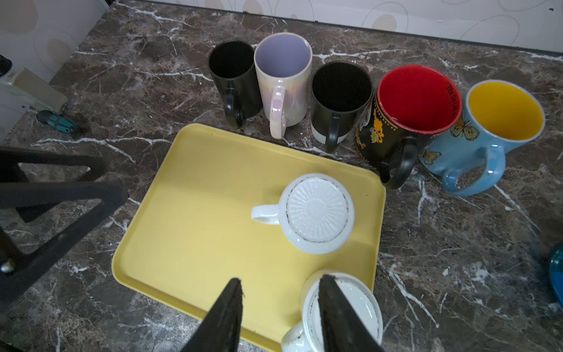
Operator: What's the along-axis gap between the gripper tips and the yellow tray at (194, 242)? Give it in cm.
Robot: 17.4
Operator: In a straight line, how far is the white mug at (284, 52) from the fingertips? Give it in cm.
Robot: 32.5
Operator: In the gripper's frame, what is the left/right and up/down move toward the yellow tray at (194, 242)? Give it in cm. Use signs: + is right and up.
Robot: -13.5, -14.5
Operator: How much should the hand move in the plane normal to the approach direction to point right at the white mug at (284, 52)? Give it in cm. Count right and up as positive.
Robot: 1.0, 11.0
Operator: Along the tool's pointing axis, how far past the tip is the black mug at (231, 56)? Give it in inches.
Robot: 13.2
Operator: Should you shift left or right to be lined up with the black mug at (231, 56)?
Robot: left
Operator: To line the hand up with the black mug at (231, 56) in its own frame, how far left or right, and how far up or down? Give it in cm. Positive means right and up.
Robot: -8.2, 10.5
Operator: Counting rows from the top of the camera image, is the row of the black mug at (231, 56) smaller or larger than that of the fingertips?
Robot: smaller
